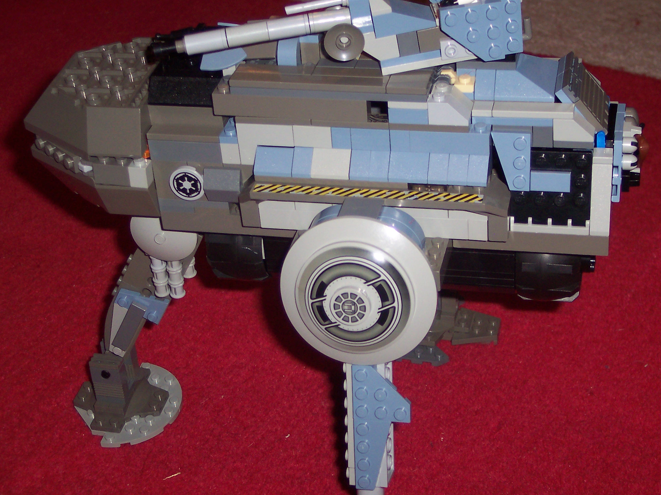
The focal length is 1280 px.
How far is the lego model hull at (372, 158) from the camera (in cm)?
56.6
